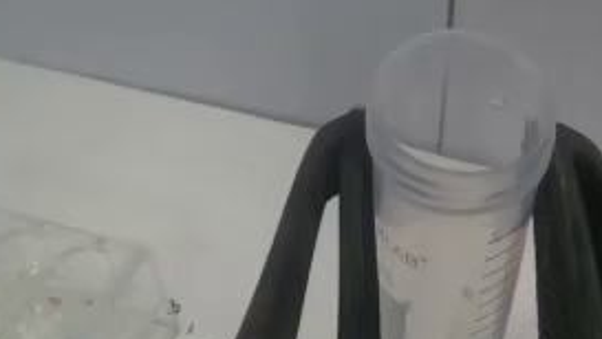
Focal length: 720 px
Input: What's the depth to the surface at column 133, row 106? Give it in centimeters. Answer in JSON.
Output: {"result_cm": 55.2}
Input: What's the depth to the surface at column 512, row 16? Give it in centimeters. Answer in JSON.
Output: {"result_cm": 39.5}
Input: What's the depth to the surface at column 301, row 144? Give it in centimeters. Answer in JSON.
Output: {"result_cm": 51.0}
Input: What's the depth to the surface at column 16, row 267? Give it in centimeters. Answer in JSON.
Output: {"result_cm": 37.6}
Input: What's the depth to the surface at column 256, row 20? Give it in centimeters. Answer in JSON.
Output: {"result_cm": 47.5}
